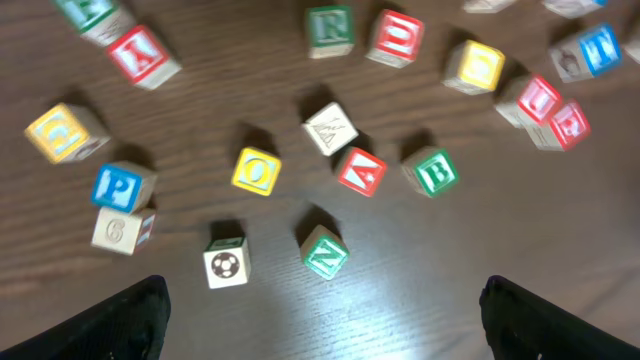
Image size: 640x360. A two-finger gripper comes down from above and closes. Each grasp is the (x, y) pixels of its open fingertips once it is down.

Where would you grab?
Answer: [[400, 191], [447, 147]]

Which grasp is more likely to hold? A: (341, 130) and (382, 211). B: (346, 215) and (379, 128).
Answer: B

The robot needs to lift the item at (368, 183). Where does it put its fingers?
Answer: [[341, 198], [372, 140]]

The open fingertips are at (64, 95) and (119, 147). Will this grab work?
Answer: Yes

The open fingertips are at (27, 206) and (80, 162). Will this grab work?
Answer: No

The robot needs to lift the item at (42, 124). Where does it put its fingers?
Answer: [[78, 80], [82, 185]]

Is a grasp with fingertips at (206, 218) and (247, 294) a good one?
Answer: Yes

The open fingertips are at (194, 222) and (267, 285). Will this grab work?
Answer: Yes

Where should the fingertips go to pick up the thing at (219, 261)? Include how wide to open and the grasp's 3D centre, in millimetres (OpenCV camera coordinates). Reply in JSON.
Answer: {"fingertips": [[199, 261], [261, 252]], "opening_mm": 52, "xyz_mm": [-77, 64, 274]}

